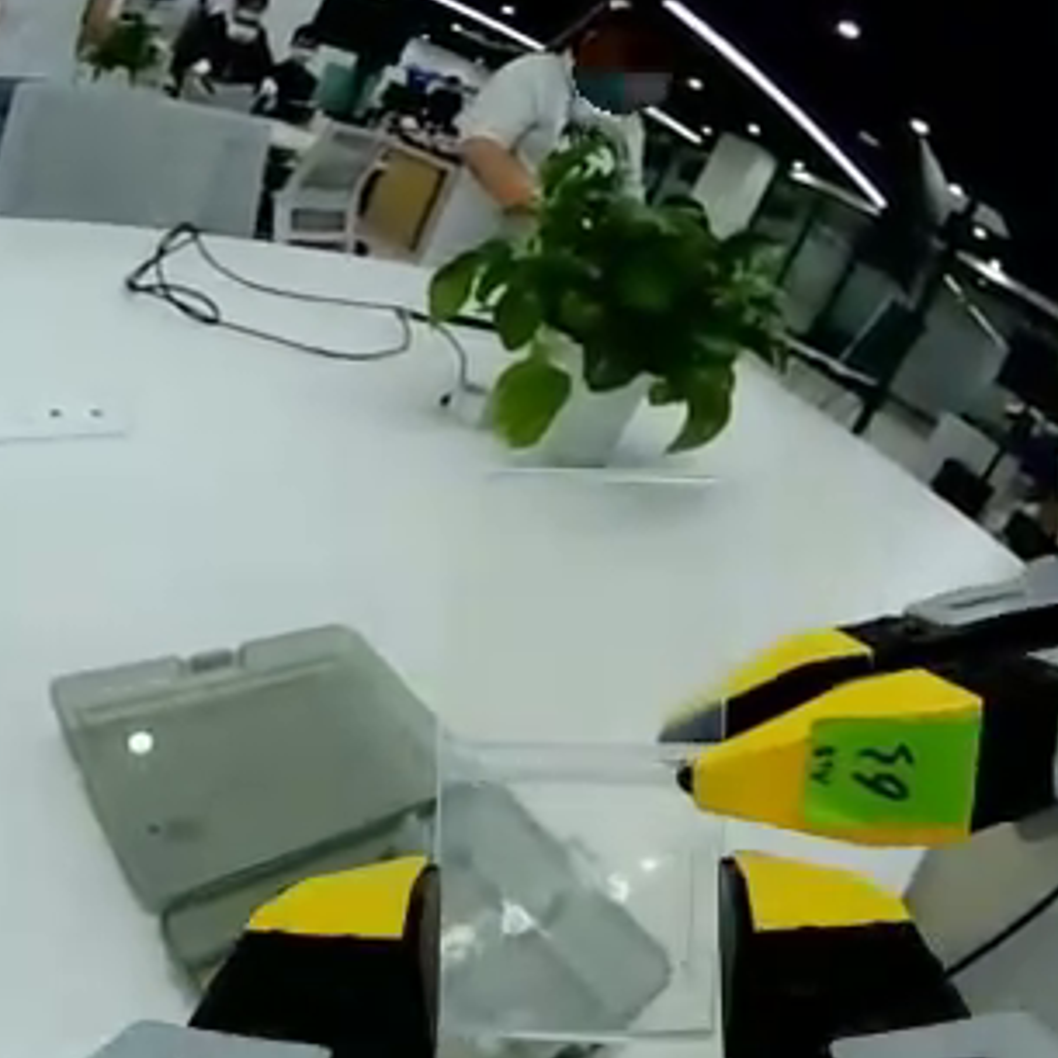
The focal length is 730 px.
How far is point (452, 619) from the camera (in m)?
0.46
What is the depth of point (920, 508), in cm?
140.9
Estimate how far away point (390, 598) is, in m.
0.45
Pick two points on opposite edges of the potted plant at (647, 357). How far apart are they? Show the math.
True size ≈ 27.2 cm
Edge pixels: (524, 235), (721, 431)
Size in pixels = sqrt((721 - 524)^2 + (431 - 235)^2) = 278 px
